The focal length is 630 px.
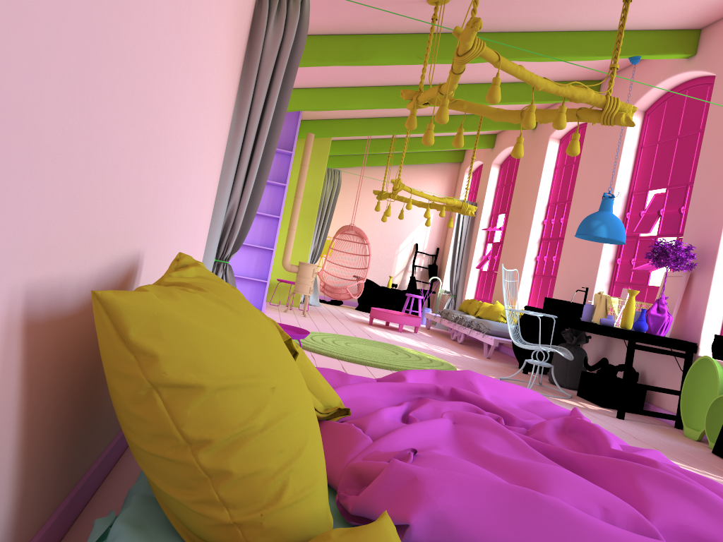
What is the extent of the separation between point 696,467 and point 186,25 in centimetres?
418

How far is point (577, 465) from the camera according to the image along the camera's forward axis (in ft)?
6.73

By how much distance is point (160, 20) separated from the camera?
175cm

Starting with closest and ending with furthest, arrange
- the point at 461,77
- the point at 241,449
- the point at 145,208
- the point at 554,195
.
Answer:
the point at 241,449
the point at 145,208
the point at 461,77
the point at 554,195

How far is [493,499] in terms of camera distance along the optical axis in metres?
1.57

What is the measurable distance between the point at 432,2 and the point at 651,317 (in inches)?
139

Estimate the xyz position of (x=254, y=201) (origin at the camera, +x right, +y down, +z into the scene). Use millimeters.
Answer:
(-763, -548, 4468)

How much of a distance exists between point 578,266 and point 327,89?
4.07 m

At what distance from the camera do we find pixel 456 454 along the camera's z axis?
2026 mm

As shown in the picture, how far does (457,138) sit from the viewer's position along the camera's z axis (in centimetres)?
537

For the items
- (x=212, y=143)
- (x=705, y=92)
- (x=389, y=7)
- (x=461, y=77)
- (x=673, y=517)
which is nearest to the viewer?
(x=673, y=517)

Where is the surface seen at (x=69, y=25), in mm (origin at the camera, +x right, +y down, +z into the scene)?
(-513, -444, 1100)

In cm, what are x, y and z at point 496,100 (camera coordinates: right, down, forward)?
(89, -117, 414)

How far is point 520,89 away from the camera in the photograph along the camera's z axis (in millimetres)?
8560

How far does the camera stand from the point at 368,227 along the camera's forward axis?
577 inches

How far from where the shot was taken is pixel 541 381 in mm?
6861

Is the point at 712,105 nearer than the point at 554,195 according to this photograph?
Yes

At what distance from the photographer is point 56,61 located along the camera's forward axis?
3.52ft

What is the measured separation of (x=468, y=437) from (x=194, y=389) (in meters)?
1.20

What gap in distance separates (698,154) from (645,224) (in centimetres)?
97

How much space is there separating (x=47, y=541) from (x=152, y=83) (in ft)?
4.13

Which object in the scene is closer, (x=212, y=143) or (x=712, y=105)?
(x=212, y=143)
